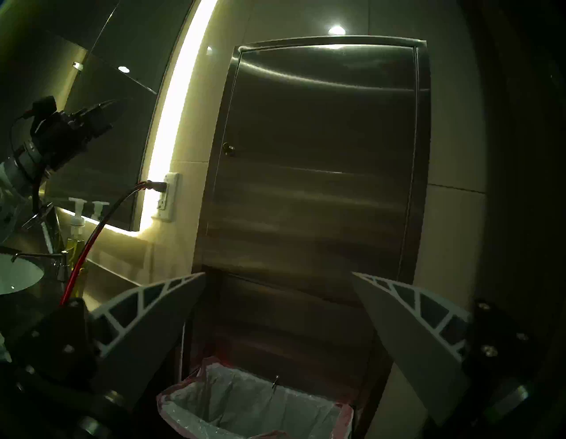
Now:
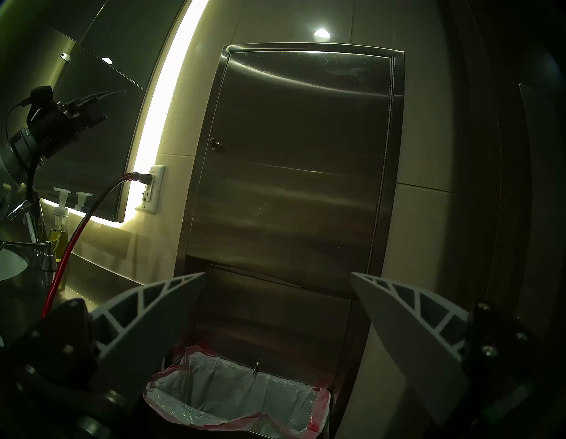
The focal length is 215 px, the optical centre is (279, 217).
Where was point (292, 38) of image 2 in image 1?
[306, 33]
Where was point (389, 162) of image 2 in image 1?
[418, 161]
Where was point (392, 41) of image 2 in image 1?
[412, 30]
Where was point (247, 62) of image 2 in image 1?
[260, 63]
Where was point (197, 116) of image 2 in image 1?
[210, 120]
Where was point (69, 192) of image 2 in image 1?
[85, 202]
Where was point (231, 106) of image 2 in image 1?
[245, 108]
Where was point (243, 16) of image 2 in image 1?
[253, 14]
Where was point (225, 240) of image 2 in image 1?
[241, 250]
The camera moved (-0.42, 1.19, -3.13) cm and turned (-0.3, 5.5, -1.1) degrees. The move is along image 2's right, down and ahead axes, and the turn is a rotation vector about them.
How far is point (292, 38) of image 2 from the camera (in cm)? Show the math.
Same point in image 1: (306, 33)
Lens distortion: too large to triangulate
Depth by eye: about 46.0 cm
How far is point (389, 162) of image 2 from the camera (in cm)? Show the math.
Same point in image 1: (418, 161)
Lens distortion: too large to triangulate
Depth by eye: about 40.0 cm
